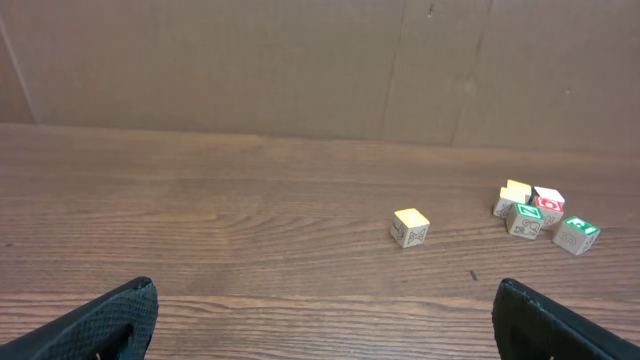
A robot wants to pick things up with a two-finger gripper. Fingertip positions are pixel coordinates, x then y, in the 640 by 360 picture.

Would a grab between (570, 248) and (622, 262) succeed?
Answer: No

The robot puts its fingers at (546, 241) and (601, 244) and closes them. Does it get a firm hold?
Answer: Yes

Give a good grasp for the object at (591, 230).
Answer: [[548, 234], [595, 246]]

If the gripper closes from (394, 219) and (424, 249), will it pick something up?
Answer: Yes

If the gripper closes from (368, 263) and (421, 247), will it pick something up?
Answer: No

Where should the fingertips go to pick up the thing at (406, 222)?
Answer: [[384, 240], [433, 231]]

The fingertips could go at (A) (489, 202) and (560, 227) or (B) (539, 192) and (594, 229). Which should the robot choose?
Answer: A

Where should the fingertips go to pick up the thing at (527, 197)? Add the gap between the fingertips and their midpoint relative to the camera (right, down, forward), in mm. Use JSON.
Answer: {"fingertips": [[488, 203], [560, 225]], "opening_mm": 89, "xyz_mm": [272, 45, 436]}

